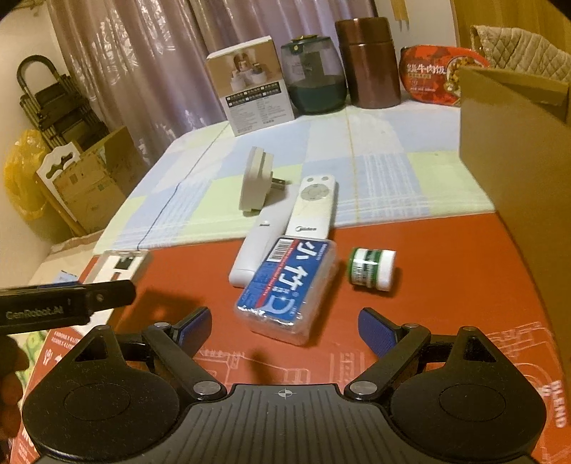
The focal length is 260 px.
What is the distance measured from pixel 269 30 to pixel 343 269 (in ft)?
4.52

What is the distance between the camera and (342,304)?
0.669 ft

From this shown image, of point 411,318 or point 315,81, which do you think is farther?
point 315,81

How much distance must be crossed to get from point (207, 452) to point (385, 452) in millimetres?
33

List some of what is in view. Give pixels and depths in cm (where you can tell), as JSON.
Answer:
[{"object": "table", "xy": [446, 270], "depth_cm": 19.4}, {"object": "blue-labelled clear case", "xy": [286, 288]}, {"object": "green-and-white jar", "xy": [371, 266], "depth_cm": 18.8}]

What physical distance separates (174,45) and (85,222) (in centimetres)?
106.6

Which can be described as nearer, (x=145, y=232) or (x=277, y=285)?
(x=277, y=285)

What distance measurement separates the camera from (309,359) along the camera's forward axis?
7.03 inches

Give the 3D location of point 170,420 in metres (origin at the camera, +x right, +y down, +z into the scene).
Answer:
(-0.024, 0.036, 0.044)

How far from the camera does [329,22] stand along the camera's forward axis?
36.97 inches

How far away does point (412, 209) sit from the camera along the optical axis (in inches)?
9.89

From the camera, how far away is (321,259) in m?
0.20

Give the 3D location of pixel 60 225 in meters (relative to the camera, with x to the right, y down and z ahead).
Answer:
(-1.211, -0.122, 1.077)

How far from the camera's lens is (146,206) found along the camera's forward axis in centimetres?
41.9

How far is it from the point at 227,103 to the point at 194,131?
22.1cm

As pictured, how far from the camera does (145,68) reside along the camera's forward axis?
115.7 centimetres

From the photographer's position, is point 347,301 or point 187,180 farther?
point 187,180

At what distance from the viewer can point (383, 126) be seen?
1.309 ft
